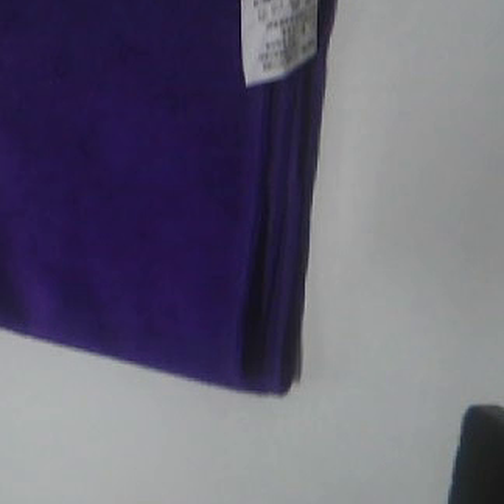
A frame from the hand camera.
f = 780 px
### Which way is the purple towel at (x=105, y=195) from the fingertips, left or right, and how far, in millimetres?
Left: 16 millimetres

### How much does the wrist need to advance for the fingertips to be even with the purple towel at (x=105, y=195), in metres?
0.156 metres

